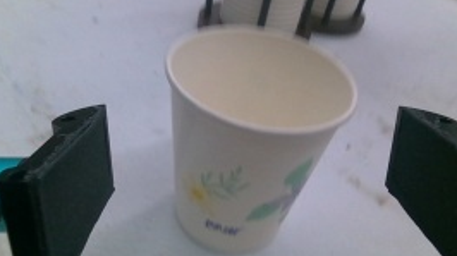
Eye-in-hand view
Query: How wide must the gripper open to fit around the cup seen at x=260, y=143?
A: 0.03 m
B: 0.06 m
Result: B
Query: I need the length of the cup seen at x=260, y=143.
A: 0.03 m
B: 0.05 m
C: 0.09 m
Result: C
